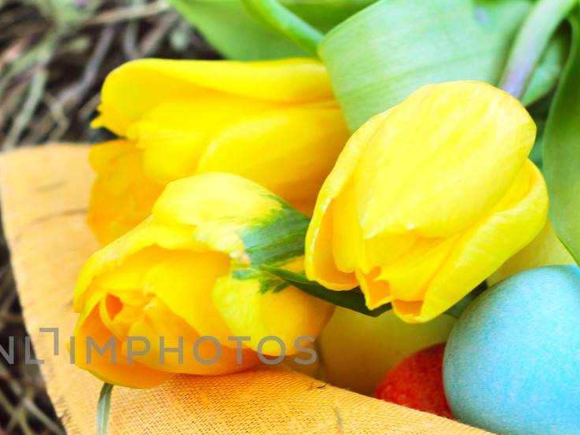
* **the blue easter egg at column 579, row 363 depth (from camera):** 11.9 in
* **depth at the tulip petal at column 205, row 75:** 13.7 in
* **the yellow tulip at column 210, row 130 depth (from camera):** 13.7 in
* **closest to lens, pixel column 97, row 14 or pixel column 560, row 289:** pixel column 560, row 289
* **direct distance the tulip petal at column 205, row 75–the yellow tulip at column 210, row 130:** 0.5 in
